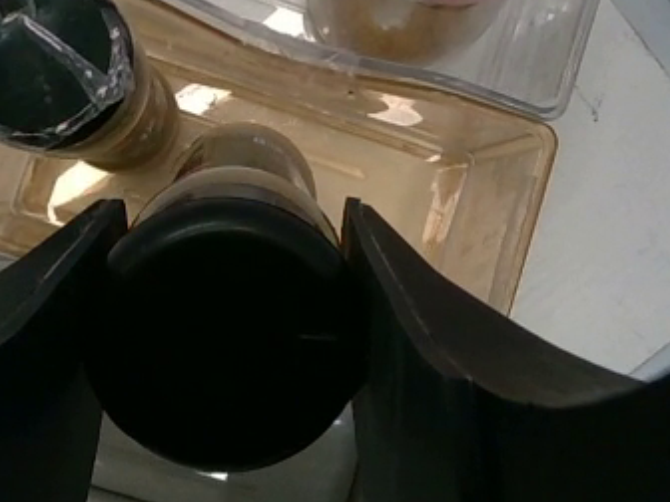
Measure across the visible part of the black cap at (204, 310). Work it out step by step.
Physical size: about 4.2 cm
Edges: (115, 247), (344, 410)
Apparent size = sqrt((344 - 115)^2 + (410 - 247)^2) = 281 px
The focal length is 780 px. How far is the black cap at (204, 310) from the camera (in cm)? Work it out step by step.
Distance from the camera = focal length * physical size / apparent size = 780 * 4.2 / 281 = 11.7 cm
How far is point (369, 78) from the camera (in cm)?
22.9
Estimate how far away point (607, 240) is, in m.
0.28
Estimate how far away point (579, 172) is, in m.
0.28
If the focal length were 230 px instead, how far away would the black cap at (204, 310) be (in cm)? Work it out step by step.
Distance from the camera = focal length * physical size / apparent size = 230 * 4.2 / 281 = 3.4 cm
